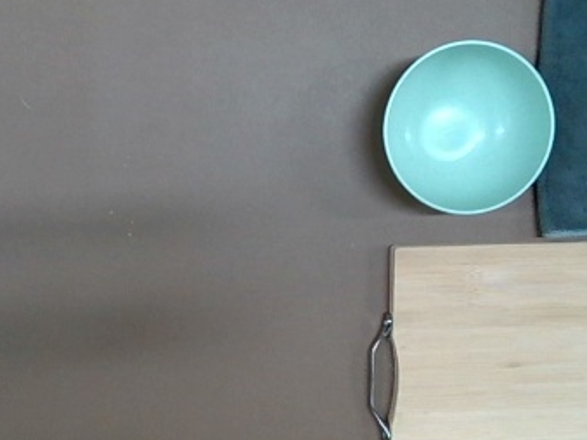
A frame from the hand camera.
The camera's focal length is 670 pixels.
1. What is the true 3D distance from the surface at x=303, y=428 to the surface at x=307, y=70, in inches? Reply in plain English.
The real-world distance between the surface at x=303, y=428 and the surface at x=307, y=70 is approximately 12.4 in.
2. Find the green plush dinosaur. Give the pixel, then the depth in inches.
I can't tell, because I don't see any green plush dinosaur.
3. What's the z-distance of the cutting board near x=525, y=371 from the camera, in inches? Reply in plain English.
The estimated depth of the cutting board near x=525, y=371 from the camera is 23.7 in.
